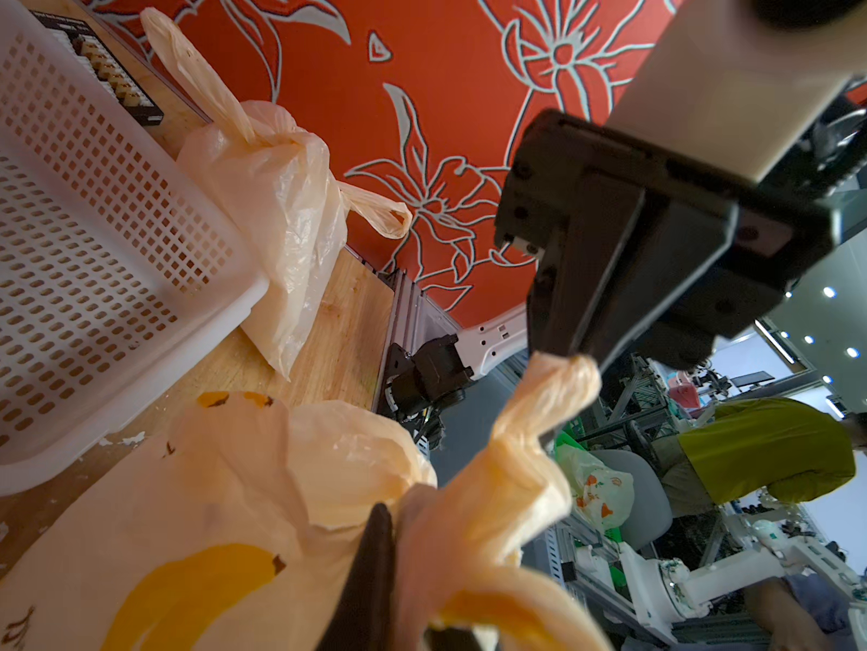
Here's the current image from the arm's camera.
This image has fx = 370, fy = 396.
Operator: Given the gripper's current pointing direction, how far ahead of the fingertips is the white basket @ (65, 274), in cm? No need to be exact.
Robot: Around 25 cm forward.
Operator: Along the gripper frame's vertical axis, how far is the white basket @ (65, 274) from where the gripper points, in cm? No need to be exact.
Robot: It's 3 cm down.
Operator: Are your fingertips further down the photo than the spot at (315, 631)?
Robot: No.
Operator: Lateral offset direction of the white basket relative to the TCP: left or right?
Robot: For the white basket, it's left.
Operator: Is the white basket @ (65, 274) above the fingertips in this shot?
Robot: Yes.
